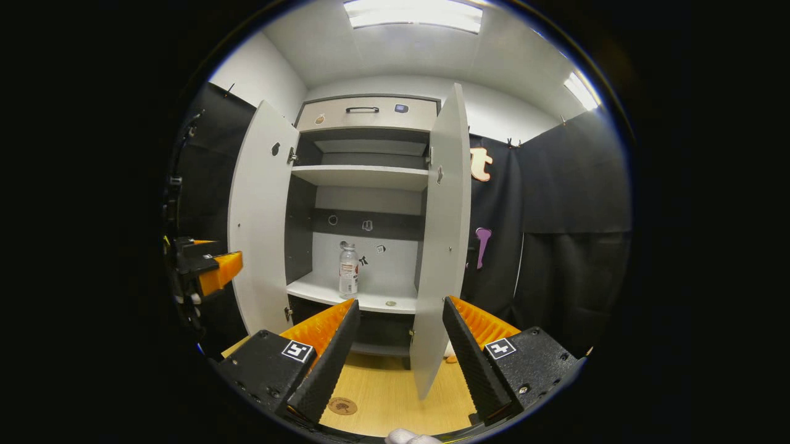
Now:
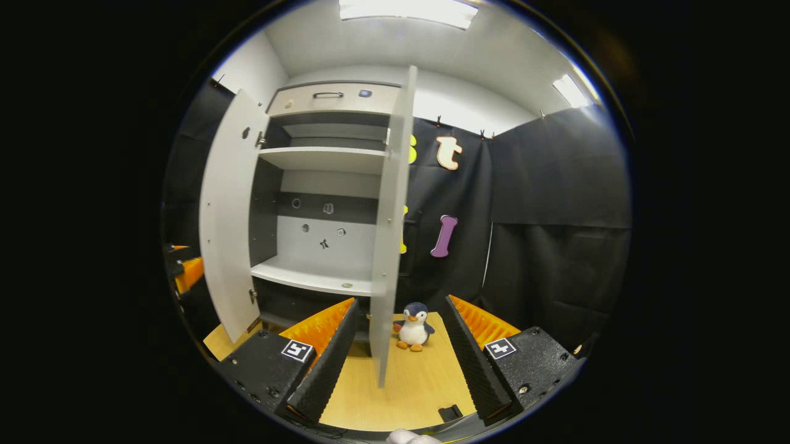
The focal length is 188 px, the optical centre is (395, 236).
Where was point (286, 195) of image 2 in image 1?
[321, 211]
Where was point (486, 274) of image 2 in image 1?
[517, 284]
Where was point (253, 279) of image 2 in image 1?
[289, 297]
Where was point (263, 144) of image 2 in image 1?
[295, 161]
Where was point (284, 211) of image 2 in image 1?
[320, 228]
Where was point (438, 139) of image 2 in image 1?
[470, 151]
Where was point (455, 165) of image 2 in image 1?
[487, 177]
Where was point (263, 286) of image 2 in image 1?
[300, 304]
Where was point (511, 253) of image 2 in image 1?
[541, 263]
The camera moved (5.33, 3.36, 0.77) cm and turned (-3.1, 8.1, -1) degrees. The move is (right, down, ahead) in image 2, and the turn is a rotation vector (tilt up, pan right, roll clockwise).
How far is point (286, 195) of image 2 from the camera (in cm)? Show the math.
Same point in image 1: (321, 211)
Lens distortion: too large to triangulate
Estimated depth ≈ 63.3 cm
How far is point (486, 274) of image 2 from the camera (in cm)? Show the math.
Same point in image 1: (517, 284)
Lens distortion: too large to triangulate
Estimated depth ≈ 116.5 cm
